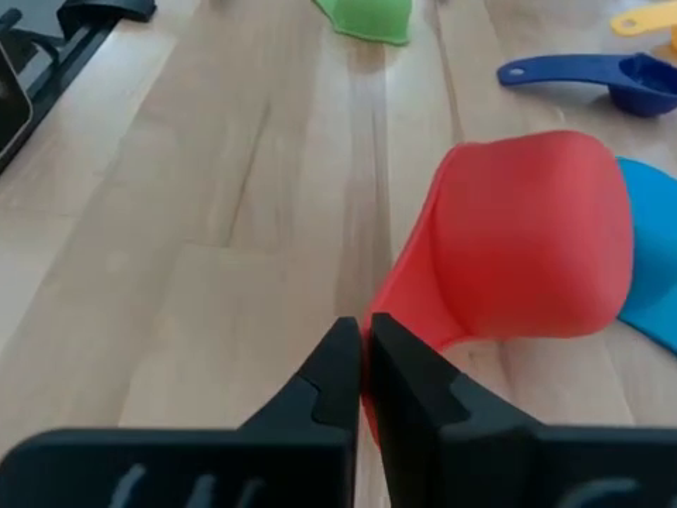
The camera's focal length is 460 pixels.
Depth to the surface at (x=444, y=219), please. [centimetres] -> 14.2 cm
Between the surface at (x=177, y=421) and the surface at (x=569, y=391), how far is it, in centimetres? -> 14.7 cm
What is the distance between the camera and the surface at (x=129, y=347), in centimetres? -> 16.2 cm
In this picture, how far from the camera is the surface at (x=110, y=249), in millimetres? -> 188 mm
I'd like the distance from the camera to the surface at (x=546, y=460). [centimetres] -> 3.6 cm
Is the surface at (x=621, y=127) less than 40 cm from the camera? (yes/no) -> yes
